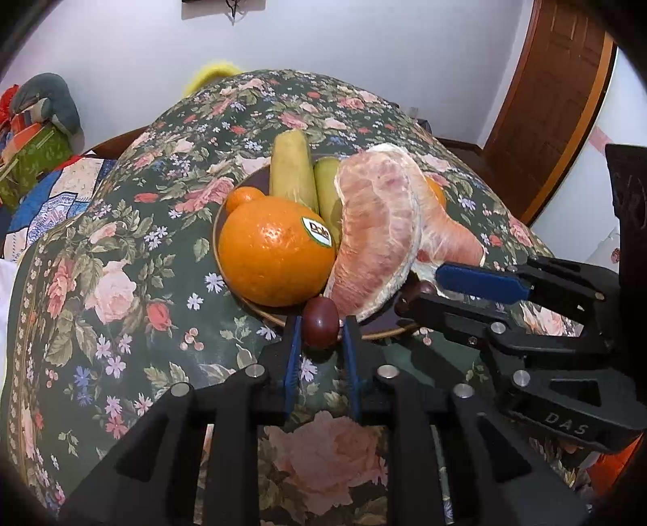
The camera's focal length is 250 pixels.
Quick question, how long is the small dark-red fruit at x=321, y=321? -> The longest visible dimension of the small dark-red fruit at x=321, y=321 is 0.027 m.
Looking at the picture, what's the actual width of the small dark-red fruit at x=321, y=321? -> Measured across, the small dark-red fruit at x=321, y=321 comes to 0.018 m.
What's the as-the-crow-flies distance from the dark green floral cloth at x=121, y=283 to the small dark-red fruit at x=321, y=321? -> The distance separating the dark green floral cloth at x=121, y=283 and the small dark-red fruit at x=321, y=321 is roughly 0.144 m.
